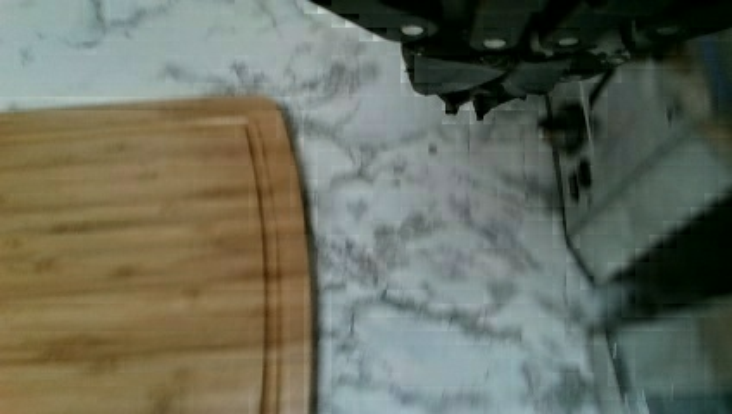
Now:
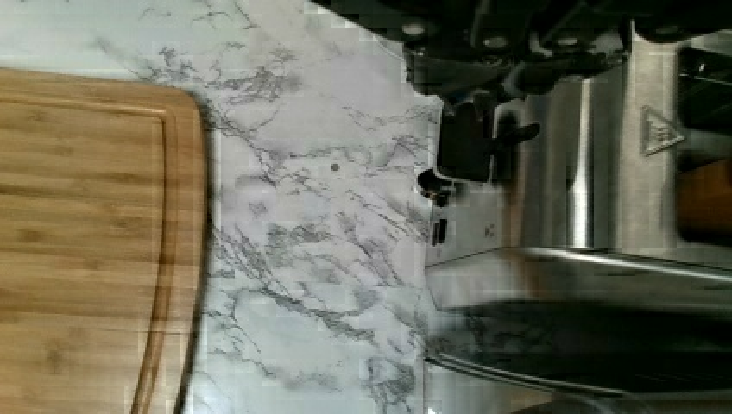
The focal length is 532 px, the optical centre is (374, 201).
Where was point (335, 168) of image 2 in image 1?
[433, 151]
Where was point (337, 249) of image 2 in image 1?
[455, 237]
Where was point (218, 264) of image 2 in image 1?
[326, 278]
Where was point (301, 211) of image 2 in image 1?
[405, 203]
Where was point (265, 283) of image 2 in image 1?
[382, 291]
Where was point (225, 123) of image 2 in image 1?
[308, 124]
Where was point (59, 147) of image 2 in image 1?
[142, 174]
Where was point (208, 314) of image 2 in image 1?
[325, 336]
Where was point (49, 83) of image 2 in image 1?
[124, 113]
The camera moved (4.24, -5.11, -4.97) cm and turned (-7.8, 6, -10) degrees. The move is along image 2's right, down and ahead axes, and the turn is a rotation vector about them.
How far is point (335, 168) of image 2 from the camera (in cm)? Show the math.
Same point in image 1: (433, 151)
Lens distortion: small
Without the rotation = (433, 151) rotated by (7.8, -6, 10) degrees = (392, 84)
Shift in y = 84 − 168 = -84 px
Pixels from centre = 84 − 201 = -117 px
Depth = (focal length × move down − pixels from centre × move ahead) ÷ shift = (532 × (-5.11) − (-117) × (-4.97)) ÷ (-84) = (-2718.52 − 581.49) ÷ (-84) = -3300.01 ÷ (-84) = 39.3 cm
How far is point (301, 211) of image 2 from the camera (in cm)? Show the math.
Same point in image 1: (405, 203)
Lens distortion: small
Without the rotation = (405, 203) rotated by (7.8, -6, 10) degrees = (355, 131)
Shift in y = 131 − 211 = -80 px
Pixels from centre = 131 − 201 = -70 px
Depth = (focal length × move down − pixels from centre × move ahead) ÷ shift = (532 × (-5.11) − (-70) × (-4.97)) ÷ (-80) = (-2718.52 − 347.9) ÷ (-80) = -3066.42 ÷ (-80) = 38.3 cm
